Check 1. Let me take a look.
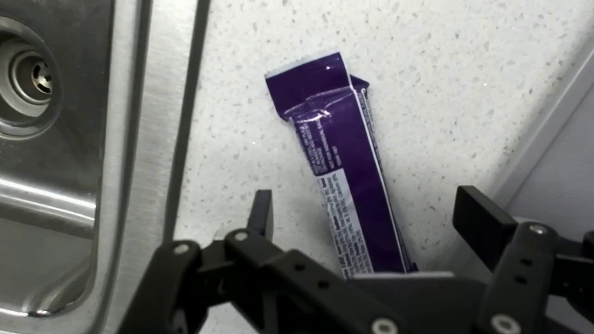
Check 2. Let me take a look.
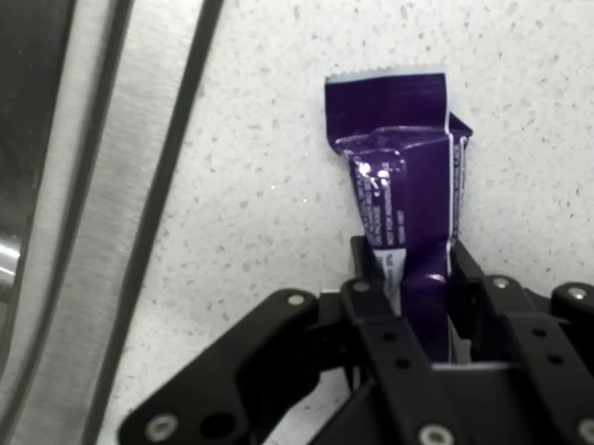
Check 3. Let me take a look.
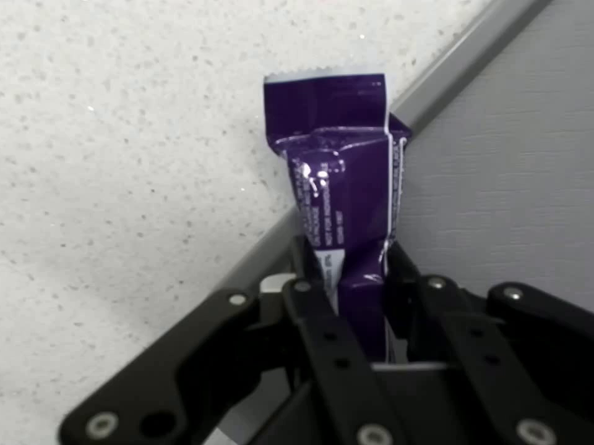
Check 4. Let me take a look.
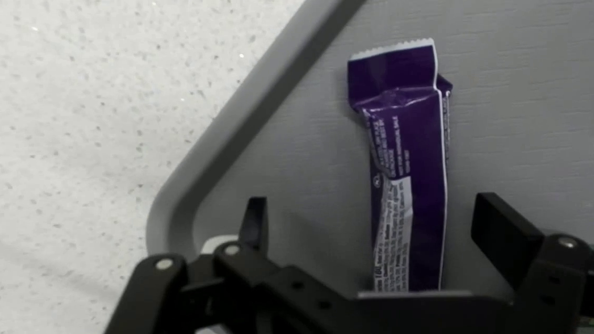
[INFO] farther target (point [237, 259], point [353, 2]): point [353, 2]
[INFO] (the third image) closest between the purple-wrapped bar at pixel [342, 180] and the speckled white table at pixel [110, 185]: purple-wrapped bar
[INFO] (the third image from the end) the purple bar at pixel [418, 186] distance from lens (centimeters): 13.6
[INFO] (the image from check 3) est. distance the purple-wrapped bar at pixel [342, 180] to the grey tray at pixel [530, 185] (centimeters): 11.0
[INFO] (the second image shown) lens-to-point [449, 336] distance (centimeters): 15.3
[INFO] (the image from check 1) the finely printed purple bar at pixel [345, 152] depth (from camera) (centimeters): 17.1
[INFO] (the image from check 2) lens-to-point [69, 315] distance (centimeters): 19.0
